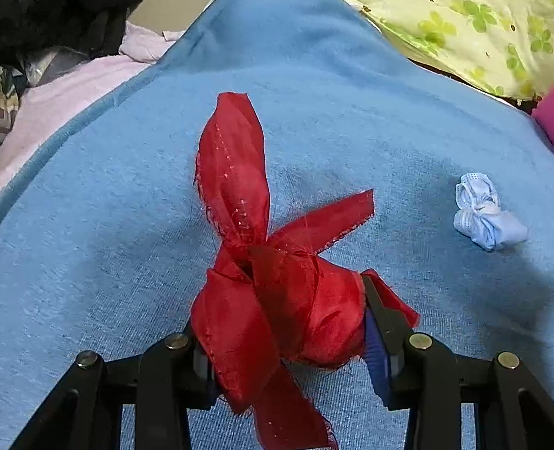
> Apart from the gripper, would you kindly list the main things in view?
Red knotted cloth, small pale blue knotted cloth, blue blanket, patterned fabric
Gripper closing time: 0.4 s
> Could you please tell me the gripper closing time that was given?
0.4 s
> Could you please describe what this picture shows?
A black gripper reaches around a knotted red cloth on a blue blanket, with a smaller pale blue knotted cloth to the right and other fabrics behind.
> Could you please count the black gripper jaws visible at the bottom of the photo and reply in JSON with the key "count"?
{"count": 2}
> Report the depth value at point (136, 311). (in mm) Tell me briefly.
Point (136, 311) sits 149 mm from the camera.
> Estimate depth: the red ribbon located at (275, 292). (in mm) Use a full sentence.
The distance from the camera to the red ribbon located at (275, 292) comes out to 95 mm.
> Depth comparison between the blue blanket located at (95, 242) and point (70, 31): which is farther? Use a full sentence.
Of the blue blanket located at (95, 242) and point (70, 31), the one farther from the camera is point (70, 31).
